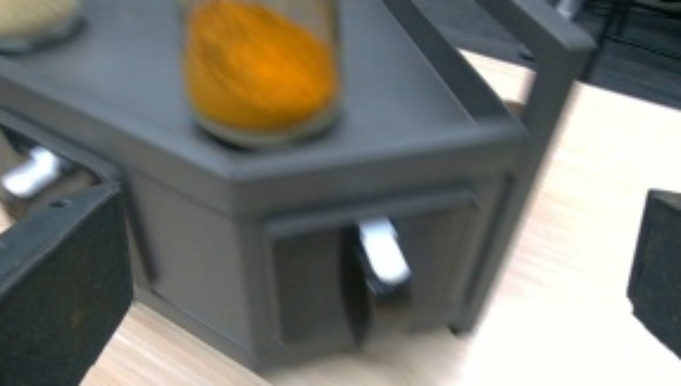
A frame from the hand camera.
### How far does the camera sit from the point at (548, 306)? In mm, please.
286 mm

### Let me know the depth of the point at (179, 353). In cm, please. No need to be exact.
26 cm

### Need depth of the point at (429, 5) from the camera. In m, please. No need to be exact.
2.41 m

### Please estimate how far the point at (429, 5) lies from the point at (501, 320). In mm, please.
2357 mm

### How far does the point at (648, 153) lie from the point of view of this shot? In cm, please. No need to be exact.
38 cm

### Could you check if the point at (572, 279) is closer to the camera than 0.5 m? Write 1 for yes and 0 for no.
1

